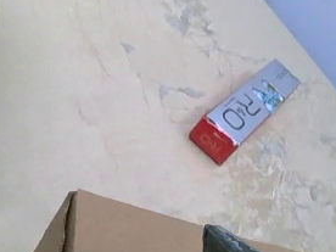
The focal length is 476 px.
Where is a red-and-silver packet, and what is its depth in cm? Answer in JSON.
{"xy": [247, 112], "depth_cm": 52.8}
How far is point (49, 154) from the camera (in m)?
0.444
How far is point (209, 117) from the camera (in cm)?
50.1
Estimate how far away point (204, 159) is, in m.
0.521
